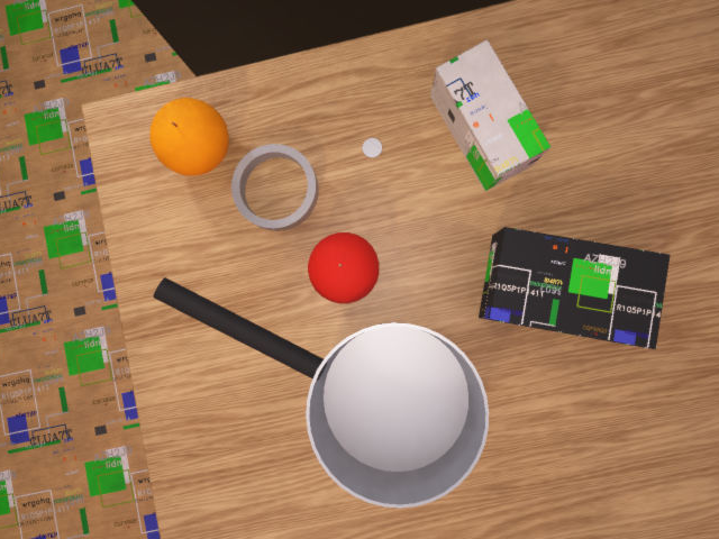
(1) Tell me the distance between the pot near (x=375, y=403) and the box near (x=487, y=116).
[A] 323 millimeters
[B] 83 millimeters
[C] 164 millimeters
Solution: A
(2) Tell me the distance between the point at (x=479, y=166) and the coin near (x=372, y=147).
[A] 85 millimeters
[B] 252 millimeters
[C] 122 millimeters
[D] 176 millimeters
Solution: C
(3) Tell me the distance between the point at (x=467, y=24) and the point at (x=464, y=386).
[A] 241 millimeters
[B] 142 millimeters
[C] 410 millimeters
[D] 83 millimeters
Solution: C
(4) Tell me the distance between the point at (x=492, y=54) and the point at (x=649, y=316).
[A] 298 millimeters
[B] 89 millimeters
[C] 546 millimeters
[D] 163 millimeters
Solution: A
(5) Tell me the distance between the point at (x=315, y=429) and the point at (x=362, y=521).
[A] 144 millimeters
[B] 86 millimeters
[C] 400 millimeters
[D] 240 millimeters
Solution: A
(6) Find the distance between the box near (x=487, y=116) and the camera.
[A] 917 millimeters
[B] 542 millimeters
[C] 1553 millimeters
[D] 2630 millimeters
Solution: B
